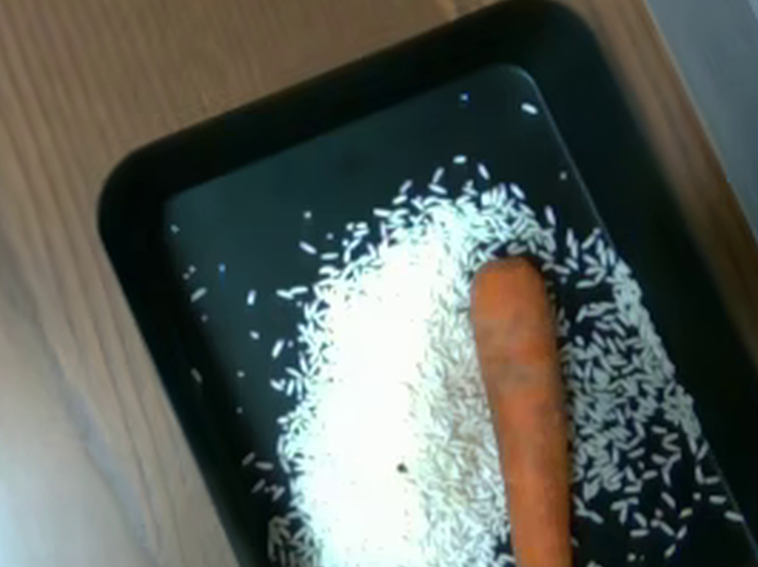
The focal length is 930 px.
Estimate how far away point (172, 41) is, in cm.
36.1
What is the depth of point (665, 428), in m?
0.347
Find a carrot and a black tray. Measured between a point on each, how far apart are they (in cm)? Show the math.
Carrot: at (514, 317), depth ≈ 32.5 cm
Black tray: at (280, 172), depth ≈ 35.4 cm
Gap in the image plane ≈ 9.8 cm
Depth gap = 35.4 − 32.5 = 2.9 cm
Straight-line distance = √(gap in the image plane² + depth gap²) = √(9.8² + 2.9²) = 10.2 cm
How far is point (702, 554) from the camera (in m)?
0.342
